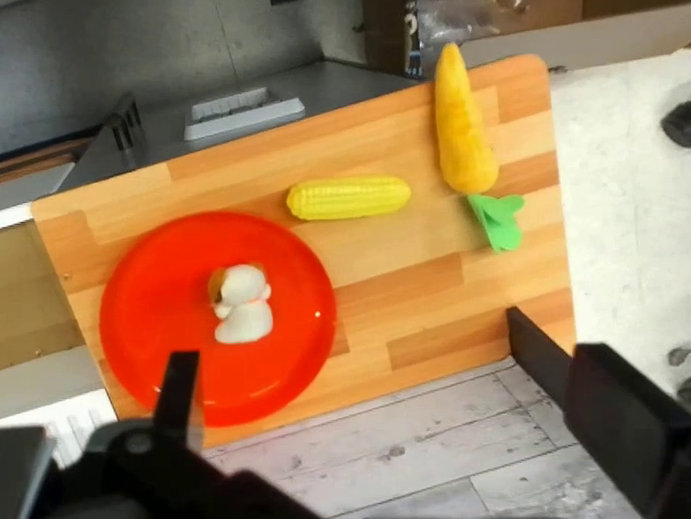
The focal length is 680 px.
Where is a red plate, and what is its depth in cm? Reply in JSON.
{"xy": [160, 321], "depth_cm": 53.6}
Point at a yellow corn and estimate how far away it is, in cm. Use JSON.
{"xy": [345, 196], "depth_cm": 49.0}
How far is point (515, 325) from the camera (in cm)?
54.7
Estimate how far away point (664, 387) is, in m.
1.27
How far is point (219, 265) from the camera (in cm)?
52.4
